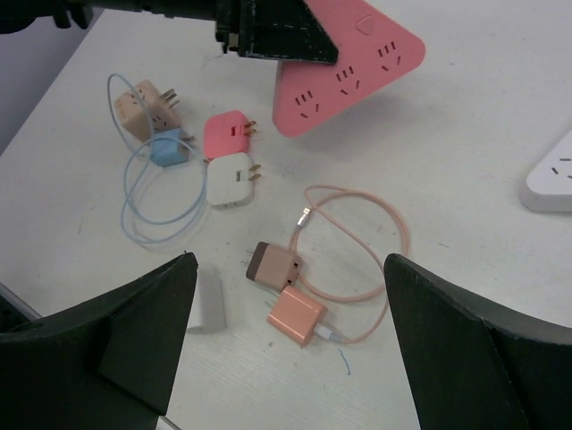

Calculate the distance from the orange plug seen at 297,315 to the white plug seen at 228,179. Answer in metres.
approx. 0.182 m

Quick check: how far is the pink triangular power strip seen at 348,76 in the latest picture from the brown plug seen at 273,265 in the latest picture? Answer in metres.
approx. 0.187 m

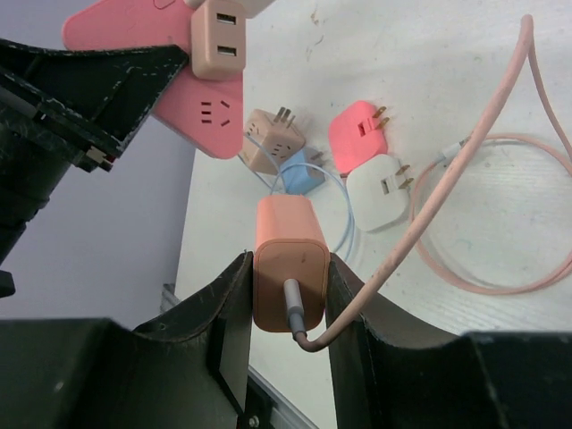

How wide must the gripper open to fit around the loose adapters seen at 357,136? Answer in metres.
approx. 0.057 m

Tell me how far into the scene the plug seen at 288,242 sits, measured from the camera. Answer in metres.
approx. 0.124 m

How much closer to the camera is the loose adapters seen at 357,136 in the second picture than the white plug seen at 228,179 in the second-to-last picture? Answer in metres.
0.071 m

